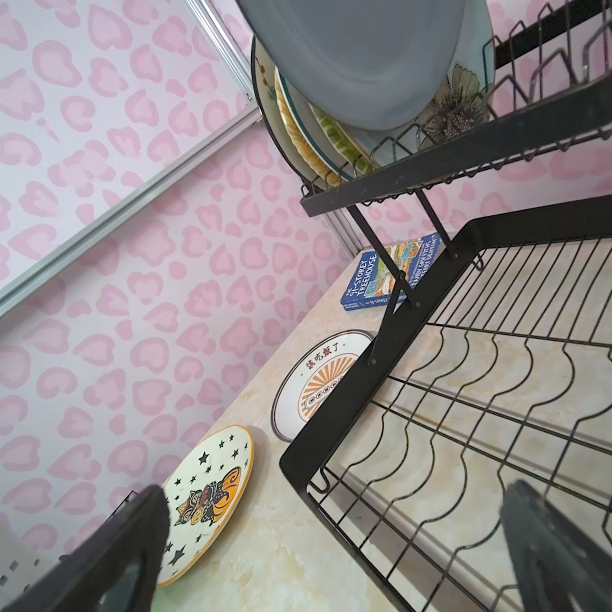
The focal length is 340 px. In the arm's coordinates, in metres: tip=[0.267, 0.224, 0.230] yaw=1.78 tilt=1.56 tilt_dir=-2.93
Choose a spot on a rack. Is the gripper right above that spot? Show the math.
Rack: pixel (550, 368)
Spot straight below the gripper: below the picture
Error right in the picture ≈ 0.111 m
Error up in the picture ≈ 0.205 m
Picture right, in the arm's axes = (cos(yaw), sin(yaw)) = (cos(1.78), sin(1.78)) = (-0.208, 0.978)
Picture up, in the arm's axes = (-sin(yaw), cos(yaw)) = (-0.978, -0.208)
Move = error right · picture right + error up · picture up = 0.111 · (-0.208, 0.978) + 0.205 · (-0.978, -0.208) = (-0.224, 0.066) m
New position = tip + move = (0.267, 0.224) + (-0.224, 0.066) = (0.043, 0.290) m
Length of the move = √((-0.224)² + 0.066²) = 0.234 m
Lined up (within 0.02 m)? 0.234 ≥ 0.02, so no
